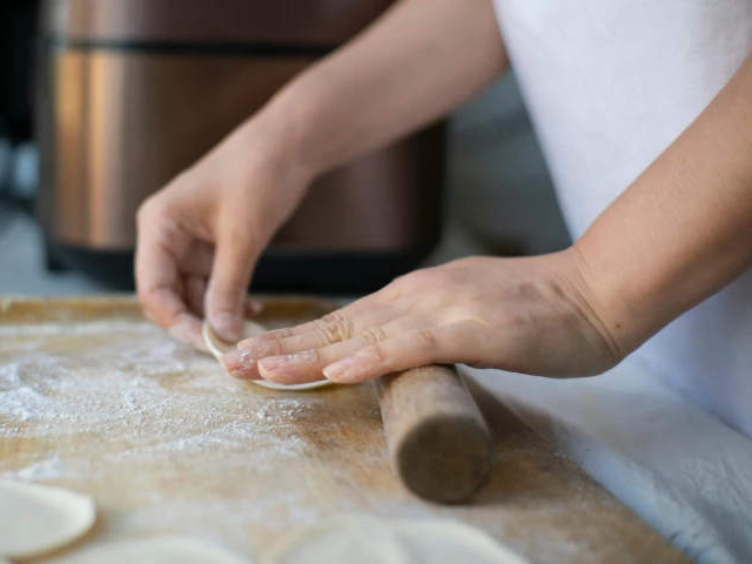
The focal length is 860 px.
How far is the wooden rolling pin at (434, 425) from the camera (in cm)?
52.5
